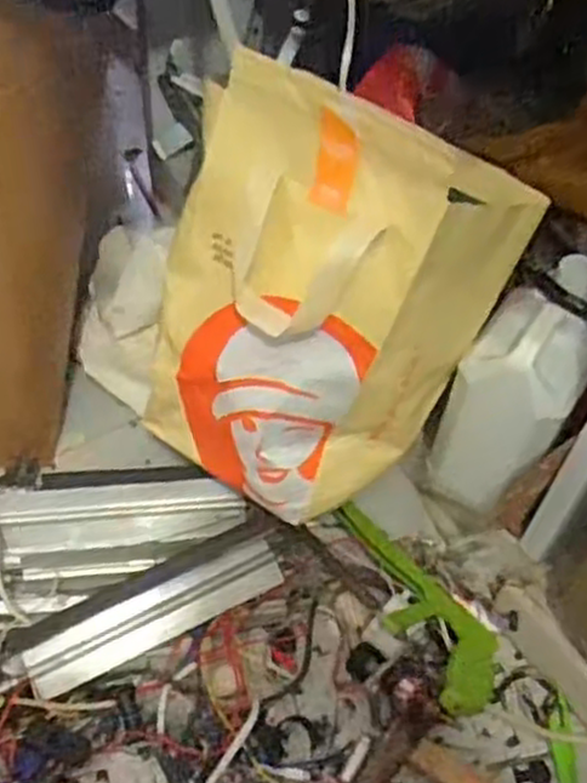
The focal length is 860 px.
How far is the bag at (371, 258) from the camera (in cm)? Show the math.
Opposite edges: (396, 115), (202, 467)
Actual size ≈ 36.1 cm
Size in the image = √((396 − 202)² + (467 − 115)²) = 402 px
Distance from the camera = focal length × actual size / size in the image = 860 × 36.1 / 402 = 77.2 cm
